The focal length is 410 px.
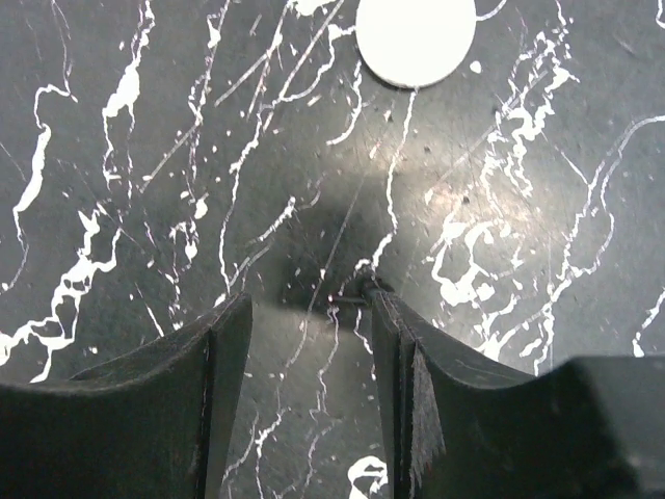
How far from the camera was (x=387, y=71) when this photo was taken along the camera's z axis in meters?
0.175

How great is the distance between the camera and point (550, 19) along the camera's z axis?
0.581ft

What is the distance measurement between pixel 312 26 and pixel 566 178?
136mm

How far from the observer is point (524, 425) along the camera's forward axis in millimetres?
45

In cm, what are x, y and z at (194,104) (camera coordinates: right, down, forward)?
(-6.8, -7.3, 19.9)

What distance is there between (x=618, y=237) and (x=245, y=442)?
0.214 meters

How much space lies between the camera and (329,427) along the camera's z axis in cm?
21.6

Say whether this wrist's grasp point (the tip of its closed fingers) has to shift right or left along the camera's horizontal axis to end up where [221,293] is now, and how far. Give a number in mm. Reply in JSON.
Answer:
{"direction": "left", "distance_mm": 50}

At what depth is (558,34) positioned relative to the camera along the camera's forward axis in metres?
0.178

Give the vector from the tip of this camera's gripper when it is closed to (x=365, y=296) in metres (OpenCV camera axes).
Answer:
(0.024, 0.004, 0.051)

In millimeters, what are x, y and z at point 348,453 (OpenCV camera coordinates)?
(8, 107, 217)

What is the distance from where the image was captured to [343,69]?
0.621 feet

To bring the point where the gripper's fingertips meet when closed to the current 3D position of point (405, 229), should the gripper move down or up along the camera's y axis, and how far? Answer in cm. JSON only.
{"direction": "up", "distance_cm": 2.8}

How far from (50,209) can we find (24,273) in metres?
0.040

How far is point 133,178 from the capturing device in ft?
0.682

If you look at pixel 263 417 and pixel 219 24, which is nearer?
pixel 219 24

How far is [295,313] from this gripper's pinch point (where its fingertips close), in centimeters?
6.2

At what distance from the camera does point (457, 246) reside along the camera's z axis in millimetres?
195

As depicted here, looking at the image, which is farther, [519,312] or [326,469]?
[326,469]

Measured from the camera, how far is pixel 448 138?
189 millimetres

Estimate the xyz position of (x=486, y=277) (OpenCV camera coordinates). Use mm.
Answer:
(74, 11, 196)

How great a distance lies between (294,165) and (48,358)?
17.7 cm

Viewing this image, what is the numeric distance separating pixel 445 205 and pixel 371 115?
5.4 centimetres

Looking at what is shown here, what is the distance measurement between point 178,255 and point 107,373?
145 millimetres
